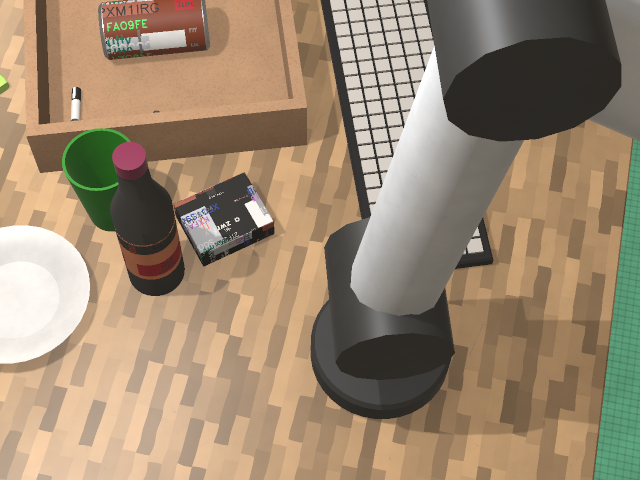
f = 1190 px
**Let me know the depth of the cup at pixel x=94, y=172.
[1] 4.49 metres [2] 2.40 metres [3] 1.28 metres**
3

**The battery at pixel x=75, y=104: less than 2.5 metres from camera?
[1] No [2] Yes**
2

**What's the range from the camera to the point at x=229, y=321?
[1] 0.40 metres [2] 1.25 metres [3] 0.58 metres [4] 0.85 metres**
2

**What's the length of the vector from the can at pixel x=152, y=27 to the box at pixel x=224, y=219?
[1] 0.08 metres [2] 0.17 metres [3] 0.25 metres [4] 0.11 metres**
3

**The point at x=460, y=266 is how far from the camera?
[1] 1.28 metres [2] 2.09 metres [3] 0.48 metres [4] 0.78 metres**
1

